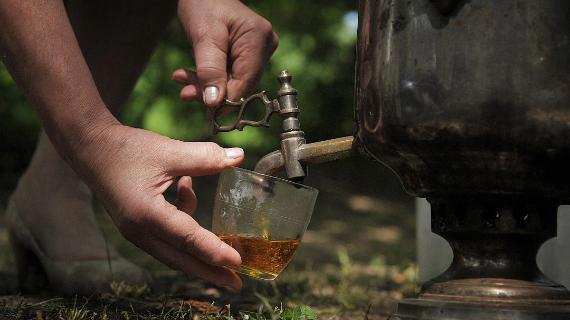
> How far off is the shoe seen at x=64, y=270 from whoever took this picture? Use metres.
0.842 m
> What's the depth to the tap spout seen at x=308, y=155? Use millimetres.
670 mm
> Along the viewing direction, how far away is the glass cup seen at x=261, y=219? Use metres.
0.655 m
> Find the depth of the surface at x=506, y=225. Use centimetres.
60.8 cm
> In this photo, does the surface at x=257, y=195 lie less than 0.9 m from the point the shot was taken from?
Yes
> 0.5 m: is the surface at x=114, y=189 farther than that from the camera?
Yes
